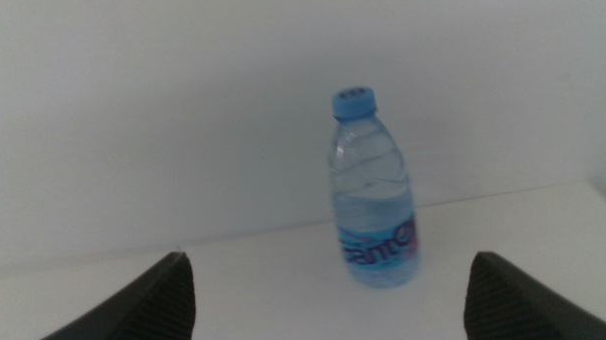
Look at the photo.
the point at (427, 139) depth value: 45 cm
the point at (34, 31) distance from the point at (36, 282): 27 cm
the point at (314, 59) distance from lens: 42 cm
